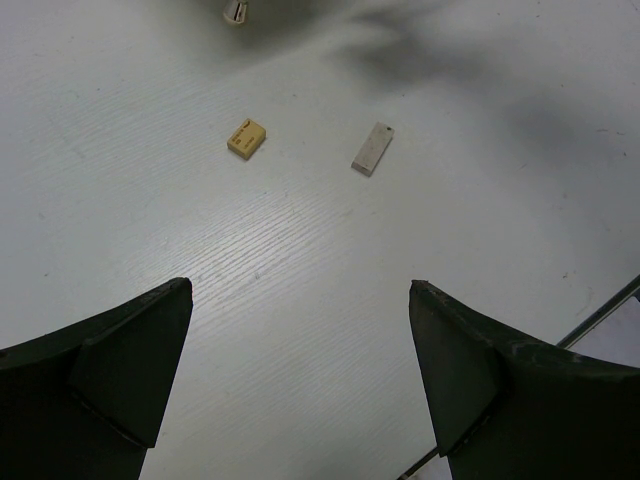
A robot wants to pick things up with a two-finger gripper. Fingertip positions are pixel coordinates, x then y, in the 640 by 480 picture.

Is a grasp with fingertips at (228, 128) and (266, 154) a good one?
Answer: Yes

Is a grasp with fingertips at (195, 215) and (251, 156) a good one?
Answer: No

